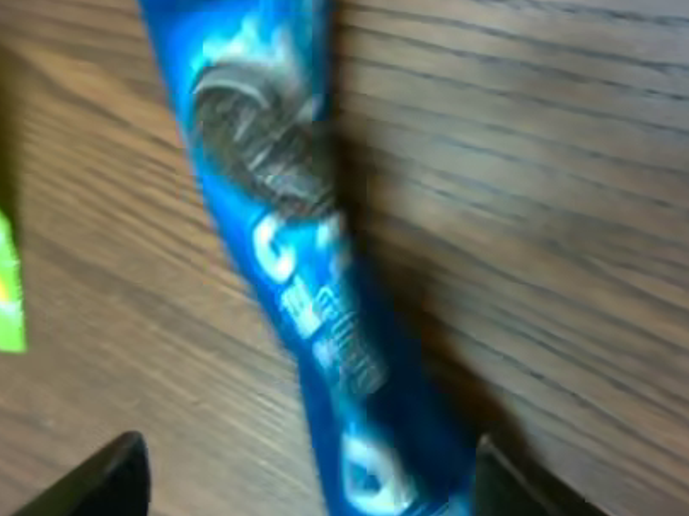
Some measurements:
Query: Need the left-right offset of the Oreo packet seen at (x=297, y=249) wrt the fingertips.
Result: Left: 0.3 cm.
Query: How far should the fingers shift up or down, in the wrist frame, to be in line with the Oreo packet seen at (x=297, y=249)?
Result: Up: 1.3 cm.
Query: How far away along the pointing direction is the Oreo packet seen at (x=297, y=249) from the gripper fingertips?
Result: 6.2 cm.
